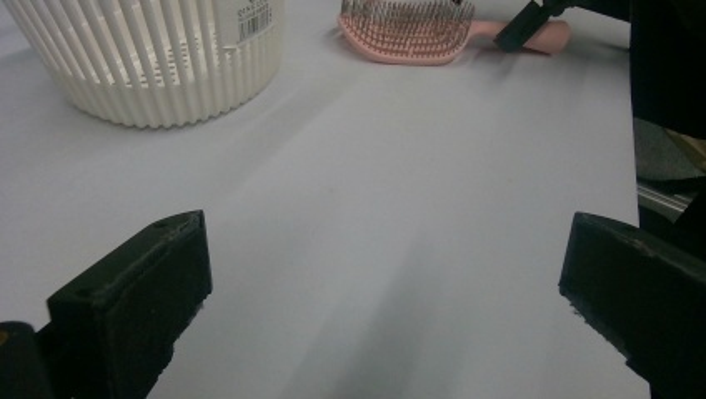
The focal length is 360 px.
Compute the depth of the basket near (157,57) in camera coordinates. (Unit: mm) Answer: 180 mm
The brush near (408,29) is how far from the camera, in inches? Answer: 13.1 in
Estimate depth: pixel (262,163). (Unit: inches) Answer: 8.4 in
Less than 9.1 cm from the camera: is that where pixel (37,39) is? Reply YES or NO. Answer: NO
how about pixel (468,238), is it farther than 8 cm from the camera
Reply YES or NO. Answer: YES
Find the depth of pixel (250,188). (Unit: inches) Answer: 7.9 in
